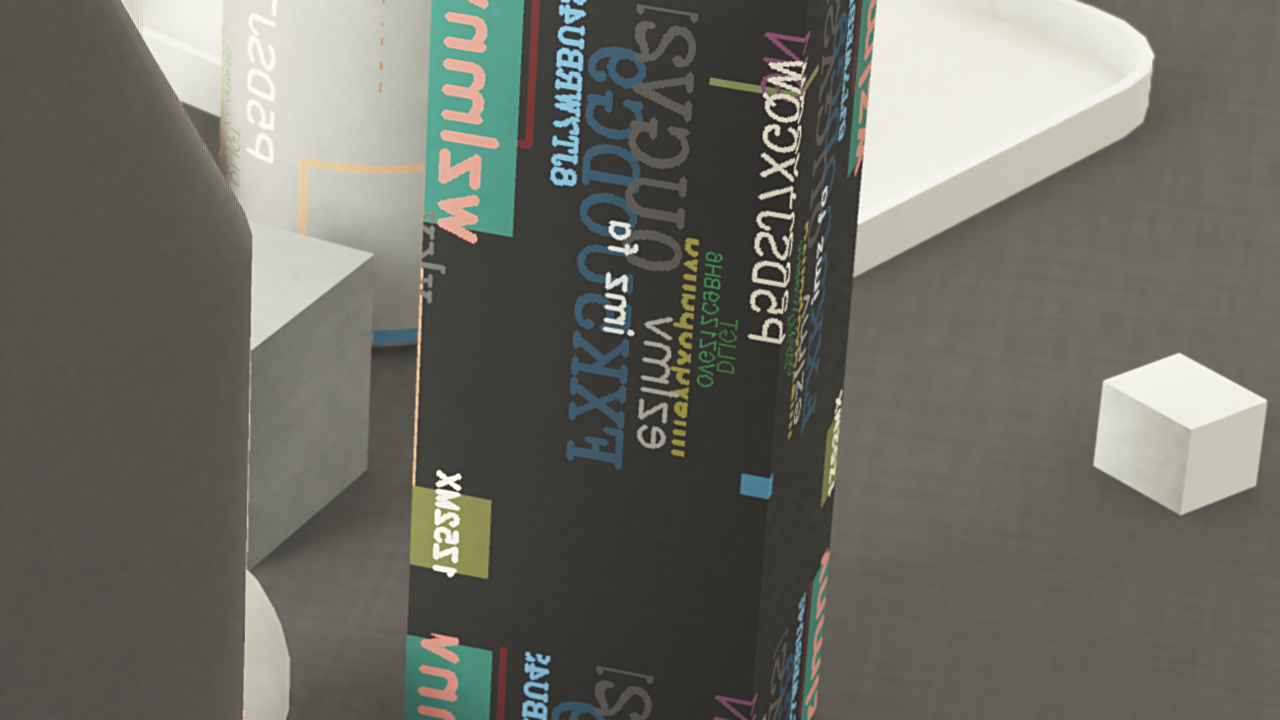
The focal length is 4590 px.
What's the range from the camera to the block at (1180, 433), in cm? Tell me briefly.
Roughly 107 centimeters.
What's the range from the camera to the spot at pixel (577, 585), in cm? Tell me briefly.
Roughly 91 centimeters.
What's the range from the camera to the spot at pixel (631, 407), in cm? Tell me briefly.
Roughly 89 centimeters.
What's the range from the camera to the spot at pixel (355, 646), in cm? Tell me briefly.
Roughly 100 centimeters.
